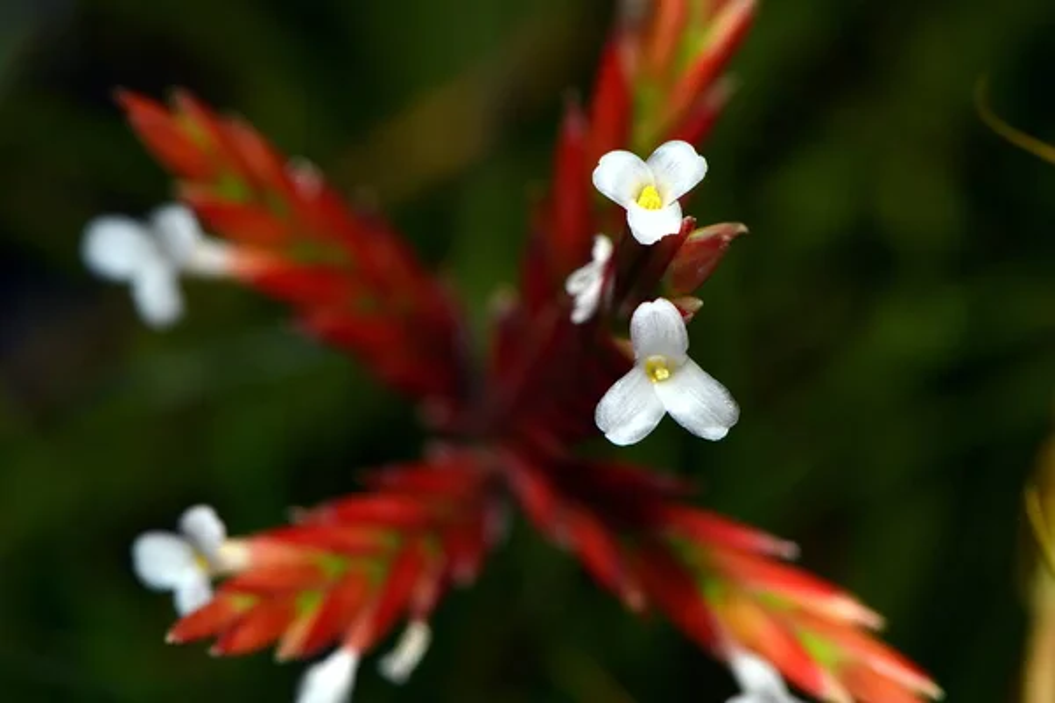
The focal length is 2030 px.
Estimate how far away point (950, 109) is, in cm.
33.8
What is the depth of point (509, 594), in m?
0.309
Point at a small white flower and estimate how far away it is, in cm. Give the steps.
Pixel: (153, 257)
Edge pixels: (83, 246), (229, 269)
Apparent size = sqrt((229 - 83)**2 + (269 - 246)**2) = 148 px
Actual size ~ 1.9 cm
Depth = focal length * actual size / apparent size = 2030 * 1.9 / 148 = 26.1 cm
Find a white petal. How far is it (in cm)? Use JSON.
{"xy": [698, 401], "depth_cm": 19.7}
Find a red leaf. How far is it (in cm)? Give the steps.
Pixel: (793, 586)
Edge pixels: (709, 554), (881, 621)
Apparent size = sqrt((881 - 709)**2 + (621 - 554)**2) = 185 px
Actual size ~ 2.2 cm
Depth = focal length * actual size / apparent size = 2030 * 2.2 / 185 = 24.1 cm
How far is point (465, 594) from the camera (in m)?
0.307
